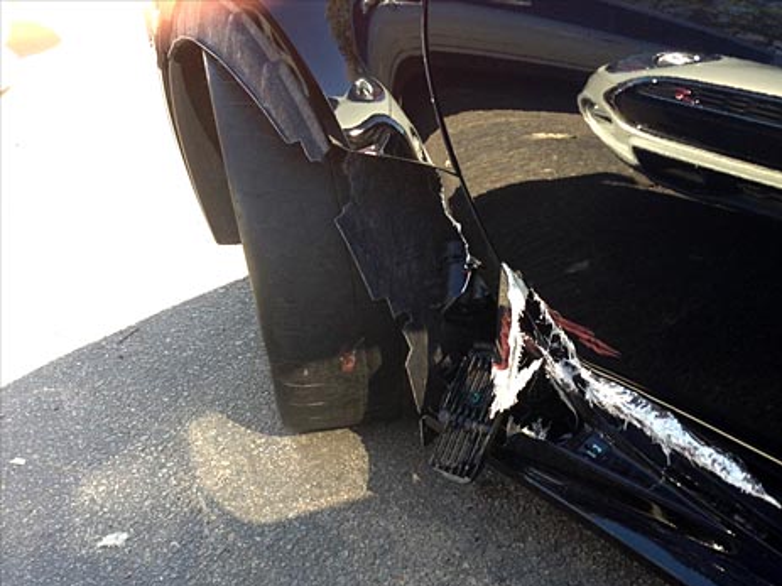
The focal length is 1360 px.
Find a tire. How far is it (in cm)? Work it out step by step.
Pixel: (306, 276)
Endpoints: (211, 59), (360, 421)
Span in pixels = sqrt((360 - 211)^2 + (421 - 59)^2) = 391 px
Physical span: about 52.0 cm
Distance = focal length * physical span / span in pixels = 1360 * 52.0 / 391 = 180.9 cm
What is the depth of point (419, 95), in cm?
157.3
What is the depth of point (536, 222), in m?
1.564
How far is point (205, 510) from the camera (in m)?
1.895
